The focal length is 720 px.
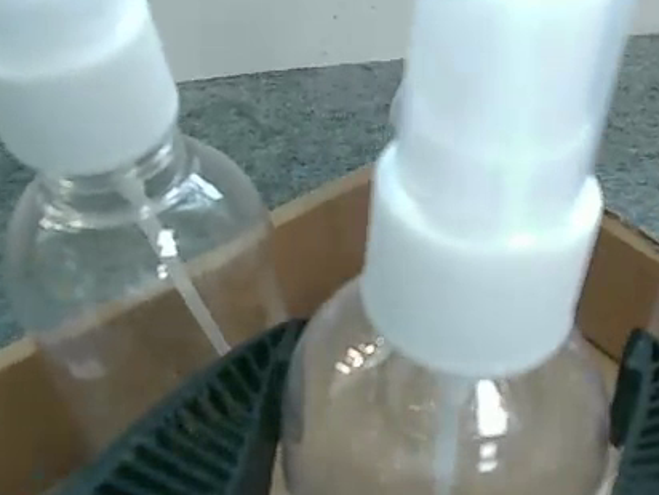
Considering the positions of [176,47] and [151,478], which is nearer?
[151,478]

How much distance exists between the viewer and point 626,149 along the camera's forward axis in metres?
0.26

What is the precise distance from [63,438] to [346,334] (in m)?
0.10

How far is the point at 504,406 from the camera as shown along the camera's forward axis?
0.286 feet

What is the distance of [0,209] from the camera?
25.5 centimetres

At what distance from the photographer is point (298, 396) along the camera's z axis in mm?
101

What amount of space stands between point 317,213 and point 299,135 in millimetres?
96

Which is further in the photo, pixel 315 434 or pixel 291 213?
pixel 291 213

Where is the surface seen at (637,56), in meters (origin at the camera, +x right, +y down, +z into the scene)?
(0.136, -0.084, 0.309)

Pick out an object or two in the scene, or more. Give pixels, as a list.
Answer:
- capped bottle (480,281)

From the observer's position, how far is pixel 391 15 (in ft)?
0.99

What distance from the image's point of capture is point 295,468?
0.10 meters

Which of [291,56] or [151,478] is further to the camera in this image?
[291,56]

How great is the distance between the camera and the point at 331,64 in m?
0.31

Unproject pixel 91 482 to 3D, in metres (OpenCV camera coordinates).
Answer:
(-0.027, 0.027, 0.088)

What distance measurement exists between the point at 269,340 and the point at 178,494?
2.9cm

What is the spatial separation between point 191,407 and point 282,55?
0.23 meters

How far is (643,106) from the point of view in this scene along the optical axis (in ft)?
0.93
